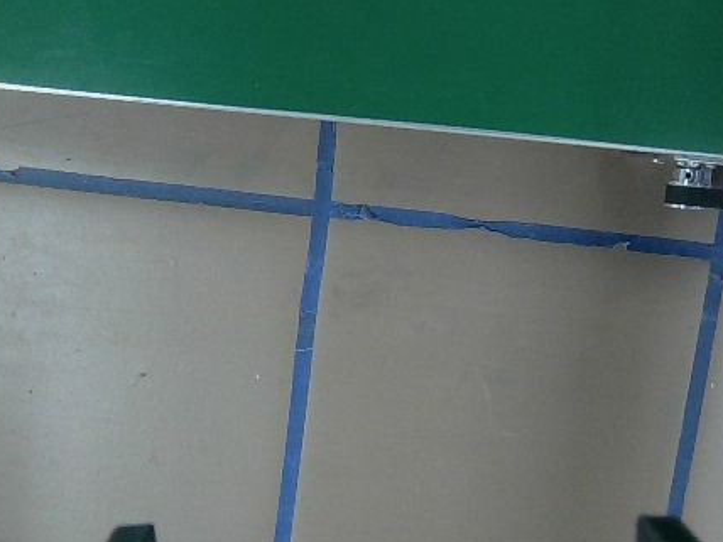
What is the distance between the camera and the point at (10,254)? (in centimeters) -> ~44.5 centimeters
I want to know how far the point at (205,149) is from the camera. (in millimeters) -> ~441 millimeters
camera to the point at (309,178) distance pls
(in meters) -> ~0.446 meters
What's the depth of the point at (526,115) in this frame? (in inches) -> ~14.7 inches
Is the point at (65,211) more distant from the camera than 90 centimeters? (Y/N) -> N
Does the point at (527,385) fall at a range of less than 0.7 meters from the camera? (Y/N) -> Y
